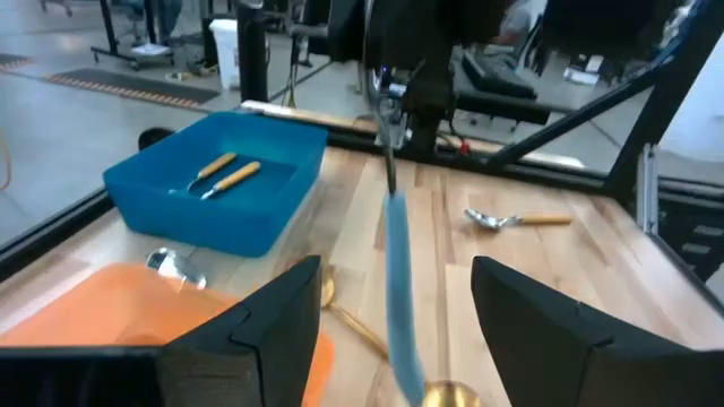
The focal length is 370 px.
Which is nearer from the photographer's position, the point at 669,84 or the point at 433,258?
the point at 433,258

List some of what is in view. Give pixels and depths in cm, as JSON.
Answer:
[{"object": "blue-handled spoon", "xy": [398, 277], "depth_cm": 13.1}]

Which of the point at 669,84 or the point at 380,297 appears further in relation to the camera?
the point at 669,84

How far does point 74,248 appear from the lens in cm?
37.1

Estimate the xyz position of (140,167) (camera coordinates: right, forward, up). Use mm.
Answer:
(-266, 431, 46)

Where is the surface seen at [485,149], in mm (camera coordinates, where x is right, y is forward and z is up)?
(235, 713, 111)

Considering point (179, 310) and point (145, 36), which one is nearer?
point (179, 310)

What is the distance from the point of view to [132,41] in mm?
4096

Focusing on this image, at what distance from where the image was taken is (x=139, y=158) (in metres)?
0.428

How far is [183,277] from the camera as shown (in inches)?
13.04

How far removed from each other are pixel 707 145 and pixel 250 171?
171.57 inches

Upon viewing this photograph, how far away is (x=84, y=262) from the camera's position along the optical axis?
0.355m

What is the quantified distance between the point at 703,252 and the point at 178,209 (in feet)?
2.869

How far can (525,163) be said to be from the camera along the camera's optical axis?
69.2 centimetres

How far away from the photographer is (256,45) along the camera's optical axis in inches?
69.60

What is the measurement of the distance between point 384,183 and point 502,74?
65.0cm

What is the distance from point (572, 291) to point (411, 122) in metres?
0.380

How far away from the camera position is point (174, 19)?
418.8 centimetres
